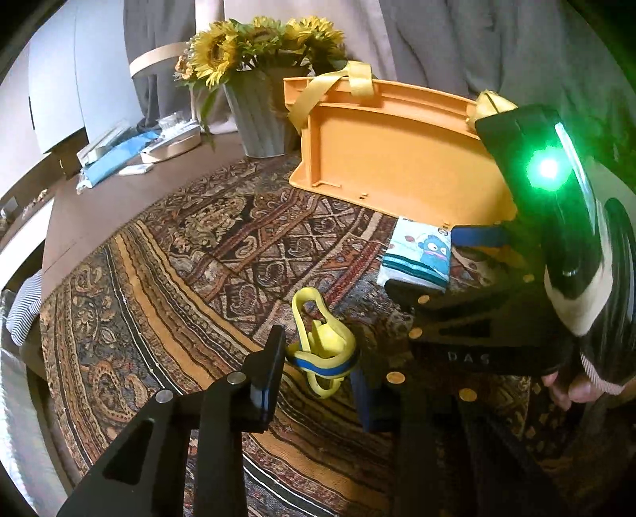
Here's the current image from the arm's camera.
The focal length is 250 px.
Report the depth value at the surface at 328,131. Measure in centimeters. Answer in a sentence.

The estimated depth of the surface at 328,131 from the camera is 22.7 centimetres.

What's the camera depth reading for the surface at 508,174? Measure in centimeters. Answer in a sentence.

The estimated depth of the surface at 508,174 from the camera is 5.9 centimetres.

Is the surface at 318,413 nearer to the camera than the surface at 225,111, or the other way round? Answer in a sentence.

Between the surface at 225,111 and the surface at 318,413, the lens is nearest to the surface at 318,413.

What depth would a depth sensor at the camera report for the surface at 253,311? Measure in centimeters. Use a full sentence.

The distance from the camera to the surface at 253,311 comes out to 17.2 centimetres.

Need to know the nearer one: the surface at 239,298 or the surface at 494,290. Answer in a sentence.

Of the surface at 494,290 and the surface at 239,298, the one nearer the lens is the surface at 494,290.

